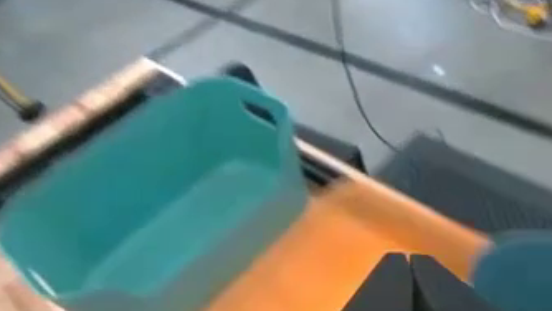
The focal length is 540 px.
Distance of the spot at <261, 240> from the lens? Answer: 0.54 metres
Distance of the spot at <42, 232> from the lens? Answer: 0.57 metres
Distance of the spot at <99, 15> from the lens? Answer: 3.75 metres
